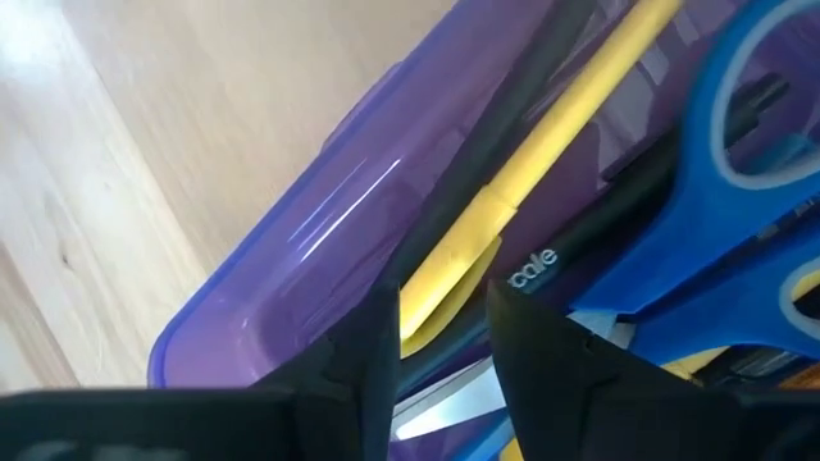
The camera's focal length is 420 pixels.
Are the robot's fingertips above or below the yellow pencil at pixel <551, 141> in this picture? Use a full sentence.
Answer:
In the picture, the robot's fingertips are below the yellow pencil at pixel <551, 141>.
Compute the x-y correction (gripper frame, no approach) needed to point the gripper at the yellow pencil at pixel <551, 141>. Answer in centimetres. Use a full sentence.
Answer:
Aligning the claw with the yellow pencil at pixel <551, 141> in the gripper's own frame takes 2.5 centimetres to the right and 3.9 centimetres up.
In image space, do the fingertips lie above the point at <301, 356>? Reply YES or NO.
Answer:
YES.
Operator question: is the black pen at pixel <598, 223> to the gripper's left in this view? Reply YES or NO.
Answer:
NO
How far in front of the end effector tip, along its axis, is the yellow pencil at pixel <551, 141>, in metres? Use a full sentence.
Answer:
Depth-wise, along the approach, the yellow pencil at pixel <551, 141> lies in front of the fingers by 0.014 metres.
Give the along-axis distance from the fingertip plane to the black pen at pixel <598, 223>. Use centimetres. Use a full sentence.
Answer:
The fingertips would come level with the black pen at pixel <598, 223> after a forward move of 0.6 centimetres.
